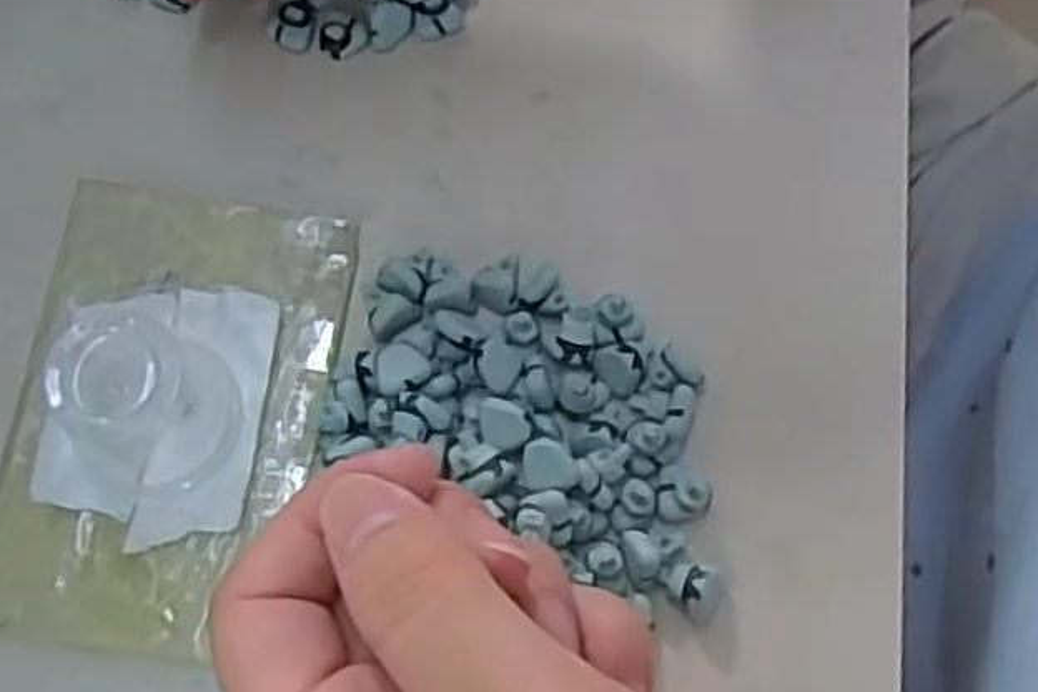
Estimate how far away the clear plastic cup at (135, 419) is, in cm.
23.9
